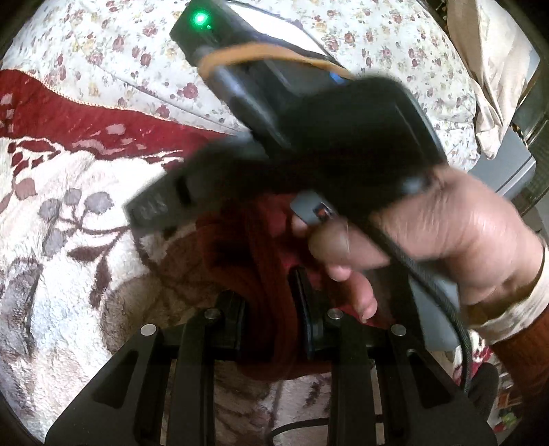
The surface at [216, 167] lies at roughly 6.2 centimeters from the camera.
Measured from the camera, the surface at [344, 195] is 5.2 centimeters away.
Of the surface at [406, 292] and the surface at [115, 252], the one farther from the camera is the surface at [115, 252].
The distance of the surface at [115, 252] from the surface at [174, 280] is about 4.9 centimeters.
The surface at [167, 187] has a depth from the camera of 7.7 centimeters.
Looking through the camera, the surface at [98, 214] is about 12.7 centimeters away.
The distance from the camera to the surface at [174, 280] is 12.6 centimeters.
